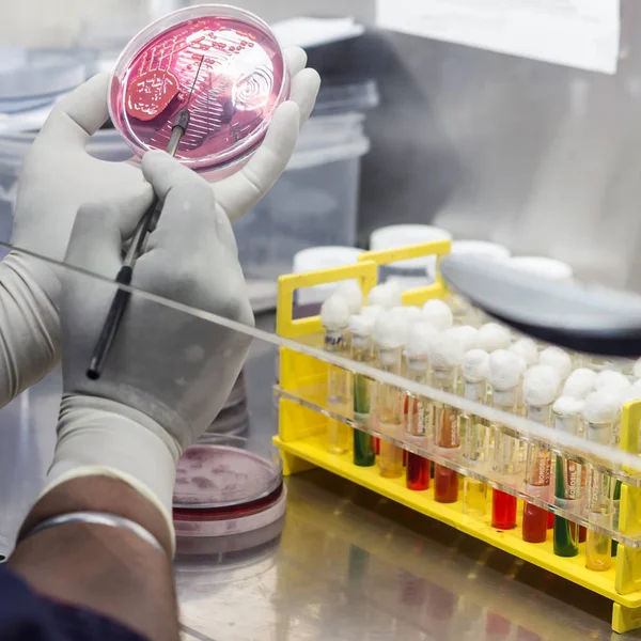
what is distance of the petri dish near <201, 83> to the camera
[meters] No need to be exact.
approximately 0.91 m
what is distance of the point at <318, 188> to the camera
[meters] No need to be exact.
approximately 1.27 m
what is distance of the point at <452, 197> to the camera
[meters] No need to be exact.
approximately 1.38 m
